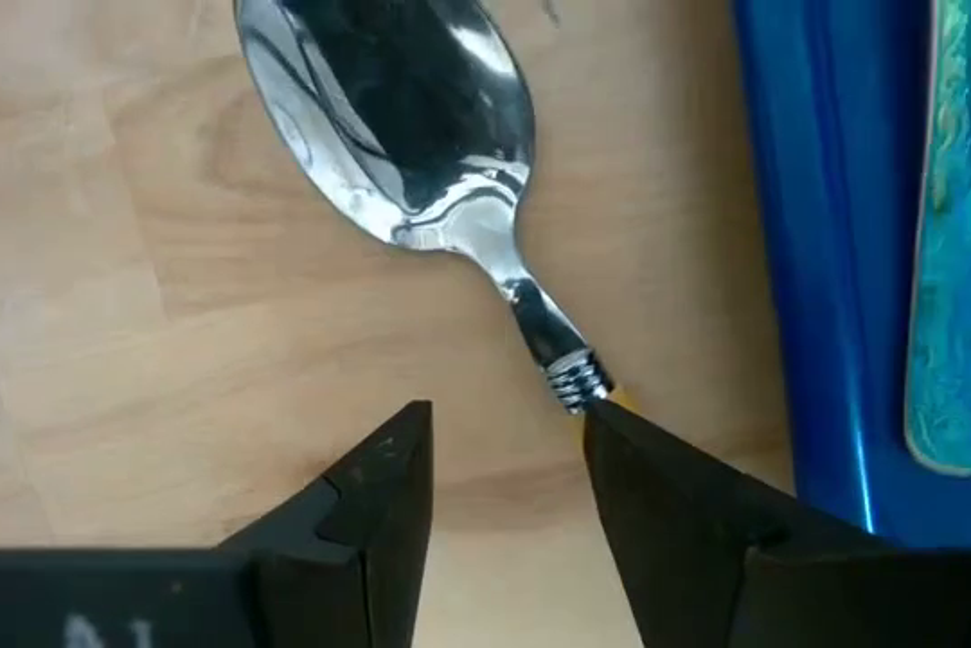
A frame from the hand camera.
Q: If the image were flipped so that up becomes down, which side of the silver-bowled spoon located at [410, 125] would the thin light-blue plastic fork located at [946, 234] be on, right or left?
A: right
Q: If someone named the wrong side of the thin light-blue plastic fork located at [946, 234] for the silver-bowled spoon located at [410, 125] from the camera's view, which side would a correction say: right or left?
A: left
